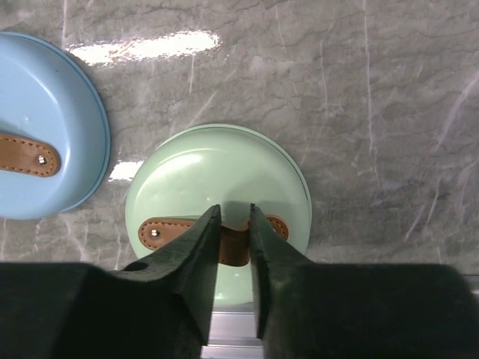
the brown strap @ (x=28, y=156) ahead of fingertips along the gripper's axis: 26 mm
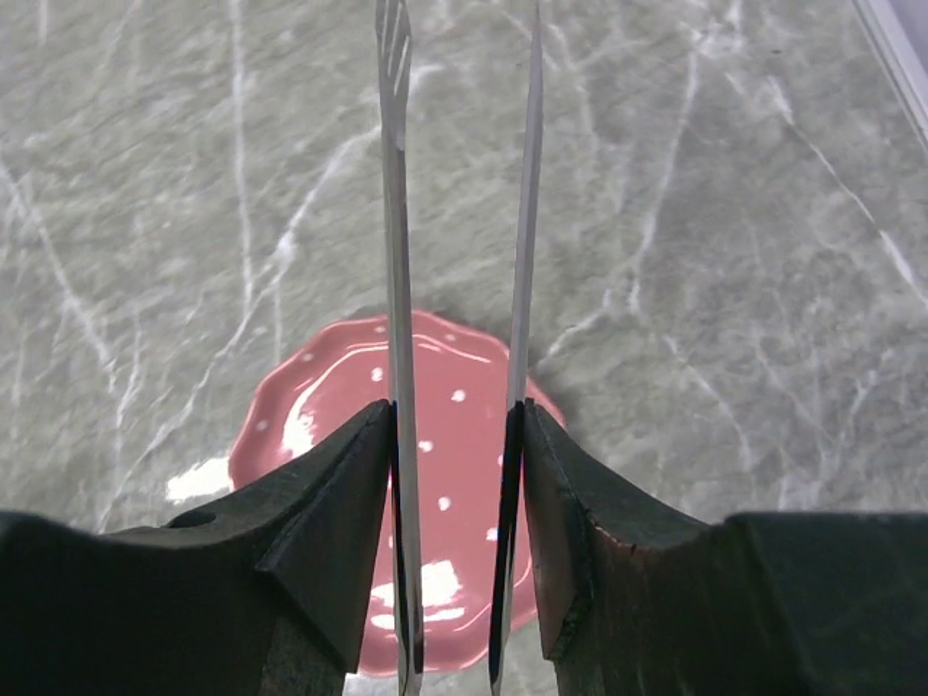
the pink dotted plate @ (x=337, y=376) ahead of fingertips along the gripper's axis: 118 mm
